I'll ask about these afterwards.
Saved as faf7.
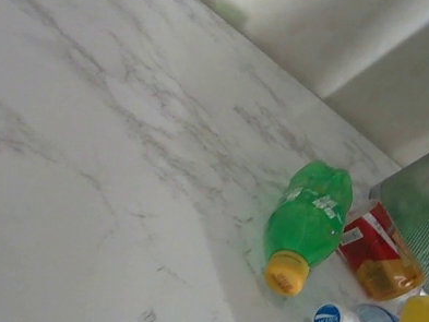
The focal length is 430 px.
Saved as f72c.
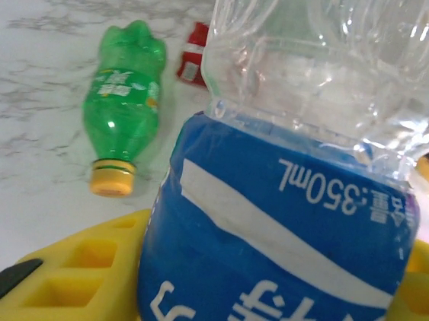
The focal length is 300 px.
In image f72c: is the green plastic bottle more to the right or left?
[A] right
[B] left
[B]
